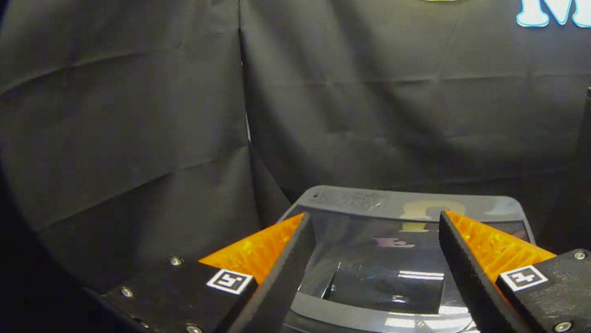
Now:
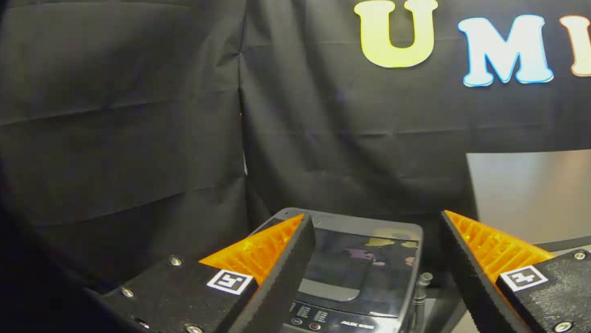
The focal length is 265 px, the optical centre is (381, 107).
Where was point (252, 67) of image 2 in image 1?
[257, 4]
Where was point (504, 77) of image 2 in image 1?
[561, 18]
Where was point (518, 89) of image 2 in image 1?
[575, 33]
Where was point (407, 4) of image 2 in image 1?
out of view
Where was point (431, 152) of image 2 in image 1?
[483, 105]
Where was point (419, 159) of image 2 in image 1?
[470, 113]
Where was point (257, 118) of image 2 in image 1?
[263, 67]
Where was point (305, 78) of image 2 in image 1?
[326, 15]
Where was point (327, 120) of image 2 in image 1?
[355, 66]
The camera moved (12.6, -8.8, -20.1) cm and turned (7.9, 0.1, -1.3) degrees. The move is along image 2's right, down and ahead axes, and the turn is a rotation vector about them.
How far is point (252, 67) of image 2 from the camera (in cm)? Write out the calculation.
Match in image 1: (257, 4)
Lens distortion: too large to triangulate
Depth ≈ 91.8 cm
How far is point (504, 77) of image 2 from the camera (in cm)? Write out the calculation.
Match in image 1: (561, 18)
Lens distortion: too large to triangulate
Depth ≈ 93.1 cm
